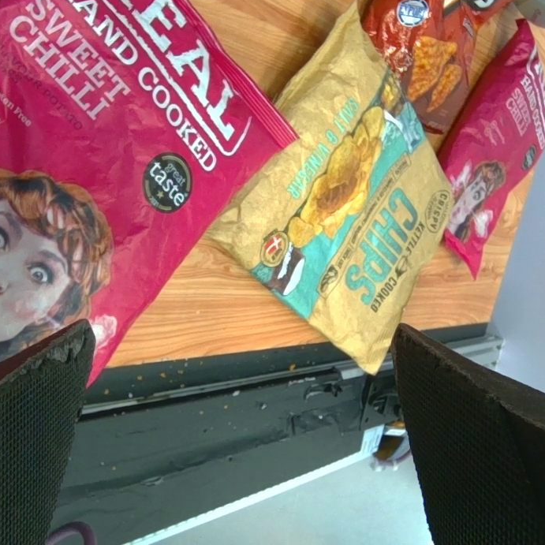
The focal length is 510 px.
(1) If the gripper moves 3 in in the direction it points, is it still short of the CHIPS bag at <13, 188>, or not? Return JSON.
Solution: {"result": true}
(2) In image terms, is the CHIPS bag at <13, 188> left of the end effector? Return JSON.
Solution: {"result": true}
